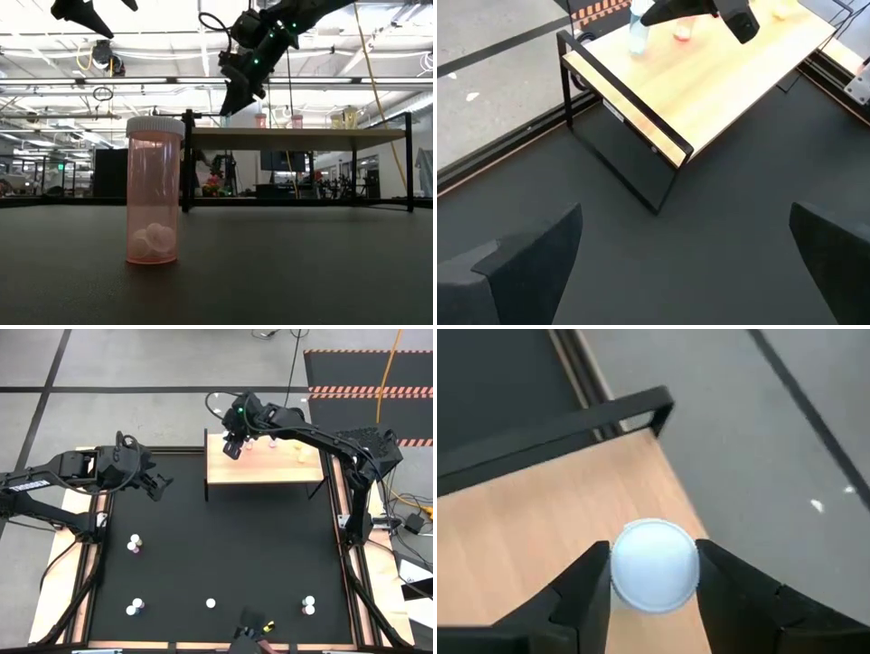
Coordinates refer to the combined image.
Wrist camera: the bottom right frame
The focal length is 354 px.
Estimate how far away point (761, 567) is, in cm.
124.9
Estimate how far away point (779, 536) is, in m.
1.303
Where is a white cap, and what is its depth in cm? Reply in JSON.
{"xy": [654, 565], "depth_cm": 10.1}
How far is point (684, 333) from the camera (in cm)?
161.9
